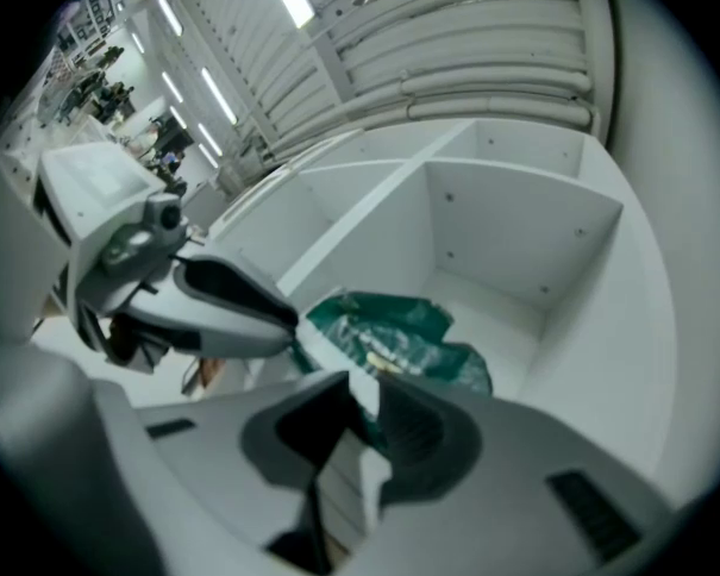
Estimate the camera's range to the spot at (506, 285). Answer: Estimated at 11.1 inches.
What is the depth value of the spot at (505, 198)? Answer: I'd estimate 7.0 inches.
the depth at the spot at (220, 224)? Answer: Around 20.2 inches.
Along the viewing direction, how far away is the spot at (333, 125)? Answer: Roughly 50.3 inches from the viewpoint.
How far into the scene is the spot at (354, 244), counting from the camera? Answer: Close to 7.4 inches.
